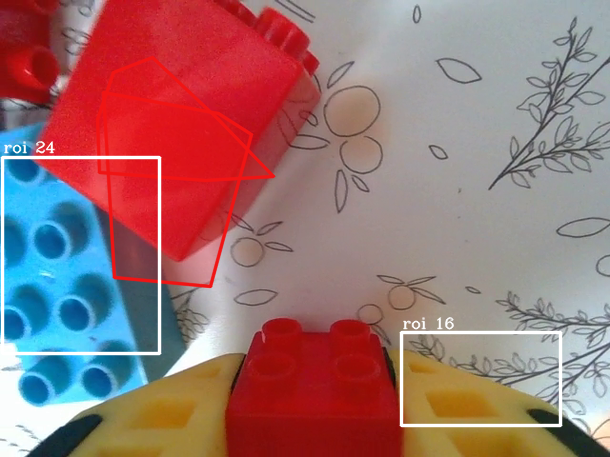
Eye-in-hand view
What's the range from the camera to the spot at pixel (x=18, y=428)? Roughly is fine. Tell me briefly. About 0.12 metres from the camera.
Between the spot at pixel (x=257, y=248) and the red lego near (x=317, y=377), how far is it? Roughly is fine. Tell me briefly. ~0.03 metres
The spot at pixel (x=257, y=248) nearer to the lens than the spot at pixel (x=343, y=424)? no
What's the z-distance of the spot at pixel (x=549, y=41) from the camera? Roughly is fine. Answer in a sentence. Its depth is about 0.08 metres.
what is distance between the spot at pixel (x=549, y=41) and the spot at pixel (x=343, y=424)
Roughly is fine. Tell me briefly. 0.09 metres
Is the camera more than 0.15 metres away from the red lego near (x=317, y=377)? no
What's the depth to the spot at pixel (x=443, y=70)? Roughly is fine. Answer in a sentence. It's about 0.08 metres away.
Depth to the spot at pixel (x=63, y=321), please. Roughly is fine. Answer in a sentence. Its depth is about 0.08 metres.
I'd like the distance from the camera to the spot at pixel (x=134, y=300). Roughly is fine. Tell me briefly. 0.09 metres from the camera.
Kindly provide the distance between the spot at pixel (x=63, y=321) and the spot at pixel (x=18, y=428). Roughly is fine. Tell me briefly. Just about 0.07 metres.
